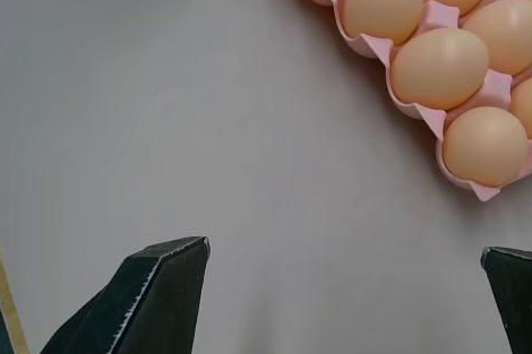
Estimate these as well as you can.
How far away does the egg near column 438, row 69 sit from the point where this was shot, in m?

about 0.211 m

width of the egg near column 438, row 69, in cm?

about 4.4 cm

